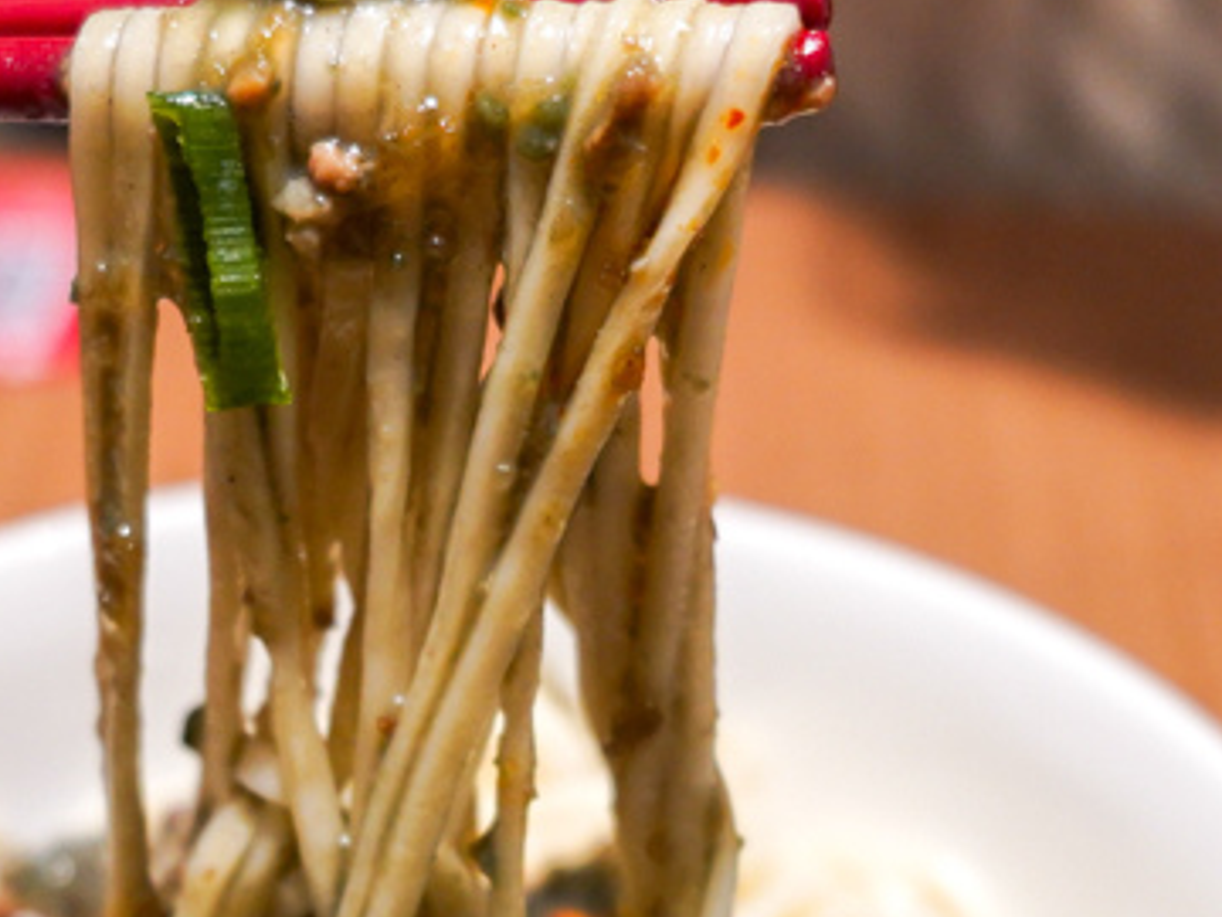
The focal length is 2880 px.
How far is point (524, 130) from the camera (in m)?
0.205
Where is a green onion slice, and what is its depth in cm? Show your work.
Position in the image: (218, 253)
Opposite edges: (188, 90), (249, 402)
Span in the image = sqrt((249 - 188)^2 + (402 - 90)^2) = 318 px
Physical span ≈ 2.3 cm
Distance = focal length * physical span / span in the image = 2880 * 2.3 / 318 = 20.8 cm
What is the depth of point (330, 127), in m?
0.205
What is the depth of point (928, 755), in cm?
27.9
